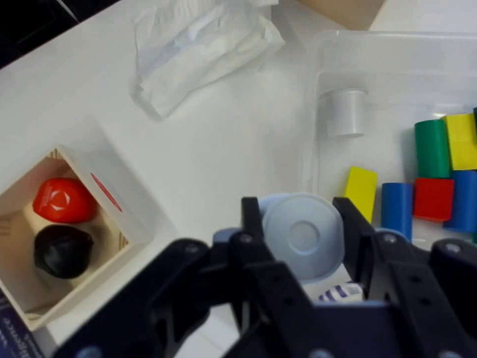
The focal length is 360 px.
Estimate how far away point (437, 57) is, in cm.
34.2
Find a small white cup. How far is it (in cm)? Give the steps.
Position in the image: (341, 102)
Opposite edges: (342, 89), (342, 135)
Span in the image = 135 − 89 = 46 px
Physical span ≈ 4.8 cm
Depth = focal length × physical span ÷ span in the image = 360 × 4.8 ÷ 46 = 37.6 cm
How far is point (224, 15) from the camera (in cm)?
38.7
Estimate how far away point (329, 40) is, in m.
0.313
